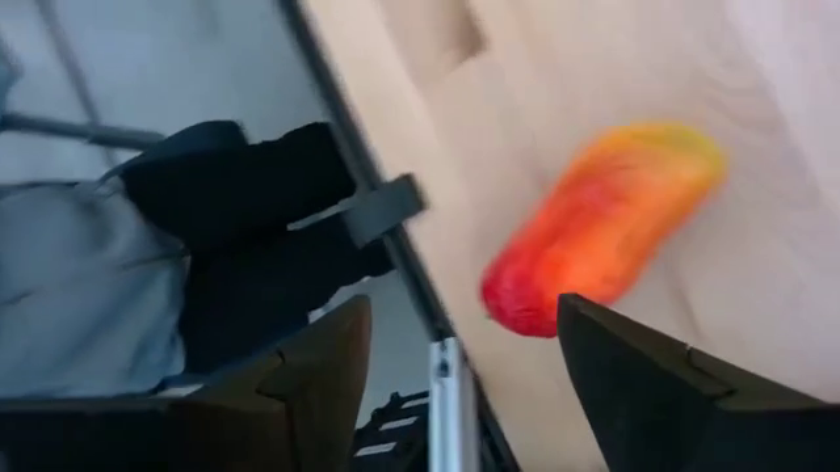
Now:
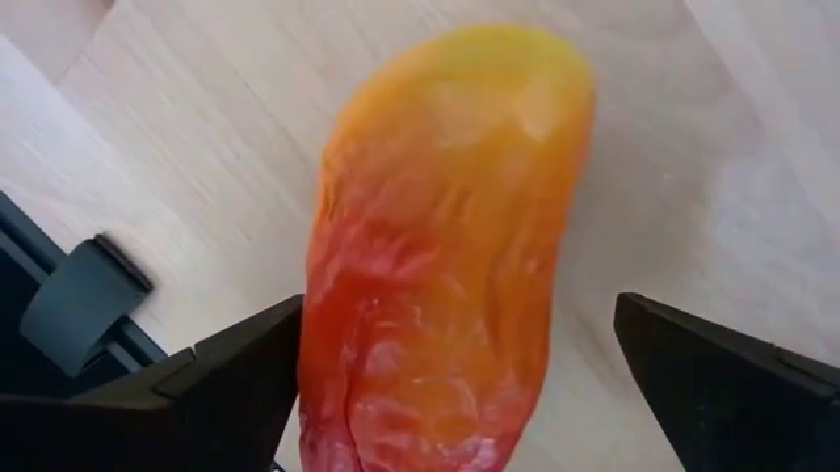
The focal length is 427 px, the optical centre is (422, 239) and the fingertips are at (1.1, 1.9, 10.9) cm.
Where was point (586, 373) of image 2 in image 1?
[666, 299]
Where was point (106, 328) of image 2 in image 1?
[392, 225]
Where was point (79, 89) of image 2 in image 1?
[431, 96]
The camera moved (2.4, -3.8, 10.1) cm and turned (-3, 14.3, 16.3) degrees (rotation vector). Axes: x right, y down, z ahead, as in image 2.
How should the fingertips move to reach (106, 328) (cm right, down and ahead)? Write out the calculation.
Same point in image 1: (392, 225)
Lens distortion: small
Without the rotation = (392, 225) rotated by (3, -14.3, -16.3) degrees = (276, 227)
Shift in x = 276 - 106 = 170 px
Pixels from centre = 276 - 422 = -146 px
Depth = (focal length * move right - pixels from centre * move ahead) / shift = (427 * 2.4 - (-146) * 10.1) / 170 = (1024.8 - (-1474.6)) / 170 = 2499.4 / 170 = 14.7 cm
Right of the camera = (x - centre x) * depth / focal length = (106 - 422) * 14.7 / 427 = -10.9 cm
Down from the camera = (y - centre y) * depth / focal length = (328 - 239) * 14.7 / 427 = 3.1 cm
From the fingertips = (right, down, depth) - fingertips = (-10.9, 3.1, 14.7) - (1.1, 1.9, 10.9) = (-12.0, 1.2, 3.8) cm
Between the fingers? no
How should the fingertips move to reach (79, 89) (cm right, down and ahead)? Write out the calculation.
Same point in image 1: (431, 96)
Lens distortion: small
Without the rotation = (431, 96) rotated by (3, -14.3, -16.3) degrees = (276, 84)
Shift in x = 276 - 79 = 197 px
Pixels from centre = 276 - 422 = -146 px
Depth = (focal length * move right - pixels from centre * move ahead) / shift = (427 * 2.4 - (-146) * 10.1) / 197 = (1024.8 - (-1474.6)) / 197 = 2499.4 / 197 = 12.7 cm
Right of the camera ≈ -10.4 cm
Down from the camera ≈ -4.5 cm
From the fingertips = (right, down, depth) - fingertips = (-10.4, -4.5, 12.7) - (1.1, 1.9, 10.9) = (-11.5, -6.4, 1.8) cm
Between the fingers? no
